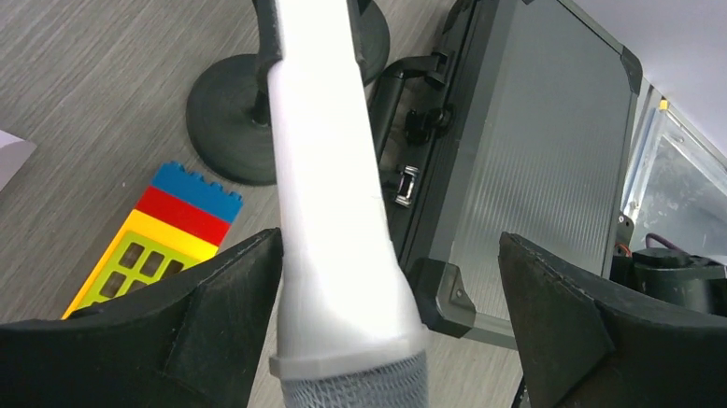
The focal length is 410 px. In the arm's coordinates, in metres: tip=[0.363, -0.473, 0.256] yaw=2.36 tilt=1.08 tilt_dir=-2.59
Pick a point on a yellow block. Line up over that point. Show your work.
Yellow block: pixel (144, 225)
Going straight down, the gripper lands at: (286, 243)
Offset right in the picture ≈ -0.105 m
Offset up in the picture ≈ 0.011 m
Picture right, in the arm's axes = (cos(yaw), sin(yaw)) = (cos(2.36), sin(2.36)) = (-0.710, 0.704)
Picture up, in the arm's axes = (-sin(yaw), cos(yaw)) = (-0.704, -0.710)
Move = offset right × picture right + offset up × picture up = -0.105 × (-0.710, 0.704) + 0.011 × (-0.704, -0.710) = (0.067, -0.082) m
Goal = tip + move = (0.363, -0.473) + (0.067, -0.082) = (0.430, -0.555) m
Length of the move = √(0.067² + (-0.082)²) = 0.106 m
Lined up before moving (within 0.02 m)? 0.106 ≥ 0.02, so no
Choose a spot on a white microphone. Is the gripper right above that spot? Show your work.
White microphone: pixel (348, 361)
Going straight down, the gripper lands at: (286, 243)
Offset right in the picture ≈ -0.024 m, ignoring height (the point only appears right of the landing spot because of the viewpoint)
Offset up in the picture ≈ -0.035 m
Picture right, in the arm's axes = (cos(yaw), sin(yaw)) = (cos(2.36), sin(2.36)) = (-0.710, 0.704)
Picture up, in the arm's axes = (-sin(yaw), cos(yaw)) = (-0.704, -0.710)
Move = offset right × picture right + offset up × picture up = -0.024 × (-0.710, 0.704) + (-0.035) × (-0.704, -0.710) = (0.042, 0.008) m
Goal = tip + move = (0.363, -0.473) + (0.042, 0.008) = (0.405, -0.465) m
Length of the move = √(0.042² + 0.008²) = 0.043 m
Lined up (within 0.02 m)? 0.043 ≥ 0.02, so no
